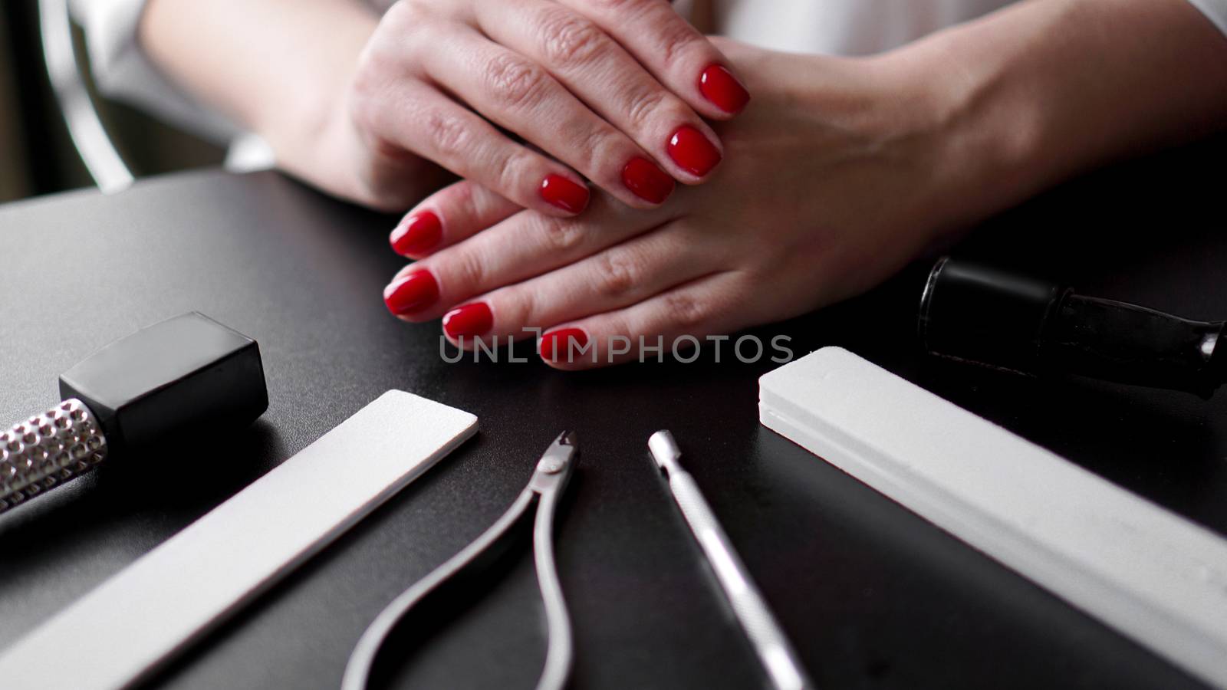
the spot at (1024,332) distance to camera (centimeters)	23.0
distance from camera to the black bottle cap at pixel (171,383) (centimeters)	21.9
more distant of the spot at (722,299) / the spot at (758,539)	spot at (722,299)
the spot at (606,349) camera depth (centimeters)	24.9
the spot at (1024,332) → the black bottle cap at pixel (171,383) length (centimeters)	14.6
